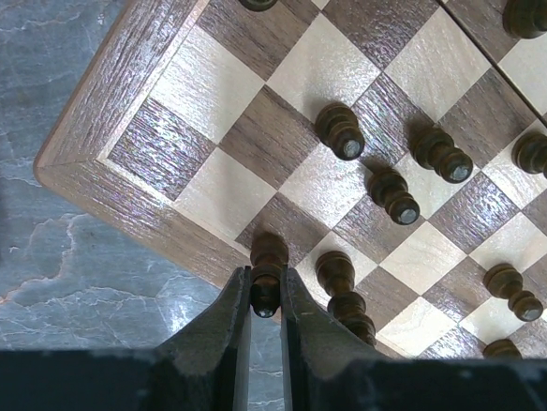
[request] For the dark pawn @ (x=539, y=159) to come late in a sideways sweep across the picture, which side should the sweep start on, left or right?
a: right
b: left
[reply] b
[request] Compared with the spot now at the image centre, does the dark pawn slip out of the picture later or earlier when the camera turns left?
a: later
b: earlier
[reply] b
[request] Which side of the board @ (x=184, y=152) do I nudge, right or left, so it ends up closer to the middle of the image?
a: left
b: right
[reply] a
